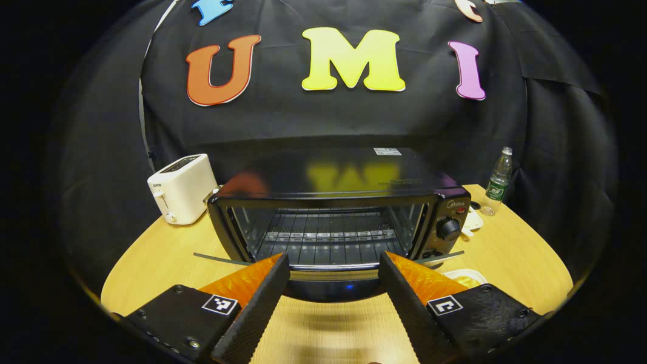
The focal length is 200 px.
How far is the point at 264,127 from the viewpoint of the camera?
548mm

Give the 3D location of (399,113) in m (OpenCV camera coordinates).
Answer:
(0.234, -0.242, 0.537)

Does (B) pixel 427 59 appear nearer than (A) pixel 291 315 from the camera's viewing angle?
No

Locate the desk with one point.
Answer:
(516, 248)

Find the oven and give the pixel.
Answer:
[340, 212]

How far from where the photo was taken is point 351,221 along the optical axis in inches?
14.45

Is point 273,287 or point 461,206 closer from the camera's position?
point 273,287

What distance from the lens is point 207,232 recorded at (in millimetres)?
394

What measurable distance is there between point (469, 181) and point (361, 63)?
65.9 cm

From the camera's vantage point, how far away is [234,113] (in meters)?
0.525

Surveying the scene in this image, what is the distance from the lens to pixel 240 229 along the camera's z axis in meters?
0.233

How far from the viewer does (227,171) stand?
1.981ft

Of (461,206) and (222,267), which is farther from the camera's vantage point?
(222,267)

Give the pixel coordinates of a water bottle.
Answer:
(499, 182)

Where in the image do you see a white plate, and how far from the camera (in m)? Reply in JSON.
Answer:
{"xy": [464, 276], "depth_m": 0.233}

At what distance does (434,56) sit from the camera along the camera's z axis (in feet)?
1.472

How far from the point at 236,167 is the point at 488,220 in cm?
77.1

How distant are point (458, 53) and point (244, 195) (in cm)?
82.7

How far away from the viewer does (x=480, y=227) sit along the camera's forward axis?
342 mm

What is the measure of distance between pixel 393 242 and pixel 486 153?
25.81 inches

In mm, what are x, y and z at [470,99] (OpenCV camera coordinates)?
(531, -345, 495)

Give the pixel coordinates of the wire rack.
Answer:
(328, 237)

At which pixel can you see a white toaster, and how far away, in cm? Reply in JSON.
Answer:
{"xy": [181, 188], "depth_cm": 37.5}
